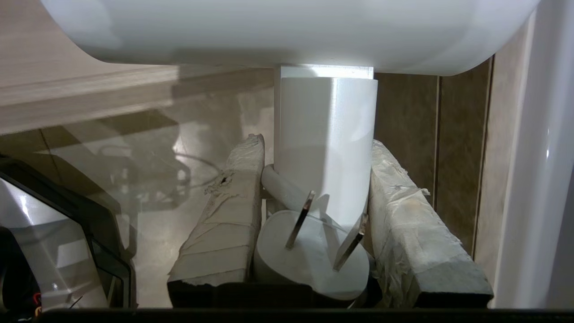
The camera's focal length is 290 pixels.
(1) What depth does the camera see pixel x=386, y=91 at?
Solution: 0.494 metres.
(2) Checking: how far is pixel x=422, y=167 from my camera right now?
Solution: 0.433 metres.
(3) Given pixel x=449, y=193 and pixel x=550, y=120, return the one farther from the camera.
Solution: Pixel x=449, y=193.
(4) Give me the direct distance from pixel x=512, y=253 to pixel x=386, y=91.
Solution: 0.295 metres.
(5) Can you measure pixel x=449, y=193 to pixel x=422, y=167?
Solution: 0.057 metres.
(6) What is the distance between the camera and pixel x=512, y=253?
Solution: 0.324 metres.
(7) Work out how far pixel x=537, y=261 is from the camera's viewpoint.
Solution: 0.318 metres.
(8) How much distance separates the camera from pixel x=525, y=219?
Solution: 0.315 metres.
